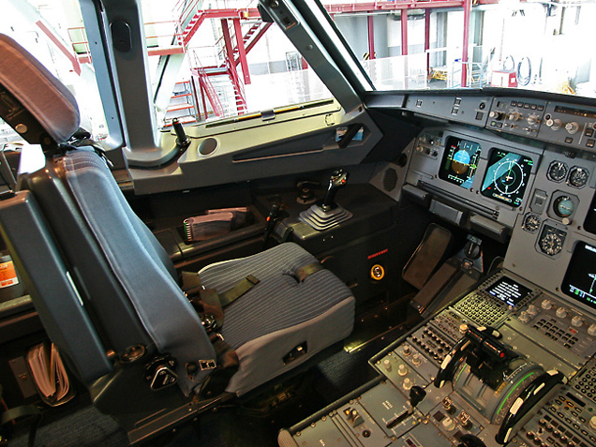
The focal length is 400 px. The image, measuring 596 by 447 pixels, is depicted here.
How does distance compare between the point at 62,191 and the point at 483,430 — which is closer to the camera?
the point at 62,191

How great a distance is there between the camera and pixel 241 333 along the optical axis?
1.55 metres

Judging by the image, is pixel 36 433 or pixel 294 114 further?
pixel 294 114

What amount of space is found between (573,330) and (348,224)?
3.85 feet

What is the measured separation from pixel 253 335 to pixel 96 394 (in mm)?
539

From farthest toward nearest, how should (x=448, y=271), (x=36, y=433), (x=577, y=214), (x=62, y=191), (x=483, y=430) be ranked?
(x=448, y=271), (x=36, y=433), (x=577, y=214), (x=483, y=430), (x=62, y=191)

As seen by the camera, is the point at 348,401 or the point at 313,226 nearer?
the point at 348,401

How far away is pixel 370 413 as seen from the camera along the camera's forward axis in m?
1.46

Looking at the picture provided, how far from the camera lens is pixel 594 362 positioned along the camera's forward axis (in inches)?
56.9

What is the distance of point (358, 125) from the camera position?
8.05 ft

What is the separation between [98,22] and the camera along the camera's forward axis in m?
2.14

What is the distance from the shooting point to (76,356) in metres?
1.17

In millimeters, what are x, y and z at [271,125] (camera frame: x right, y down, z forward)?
(-168, -620, 2501)

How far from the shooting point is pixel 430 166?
2393mm

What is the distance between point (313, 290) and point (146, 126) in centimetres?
148

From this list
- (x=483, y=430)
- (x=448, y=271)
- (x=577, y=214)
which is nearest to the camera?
(x=483, y=430)

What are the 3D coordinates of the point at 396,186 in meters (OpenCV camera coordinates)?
(0.64, -0.24, 2.57)

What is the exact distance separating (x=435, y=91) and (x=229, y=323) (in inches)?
60.2

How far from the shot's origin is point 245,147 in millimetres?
2381

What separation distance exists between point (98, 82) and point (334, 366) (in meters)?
2.14

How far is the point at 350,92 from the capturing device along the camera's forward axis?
7.91ft

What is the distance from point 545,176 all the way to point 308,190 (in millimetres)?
1336

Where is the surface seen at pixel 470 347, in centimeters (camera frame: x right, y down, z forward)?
(62, 45, 142)
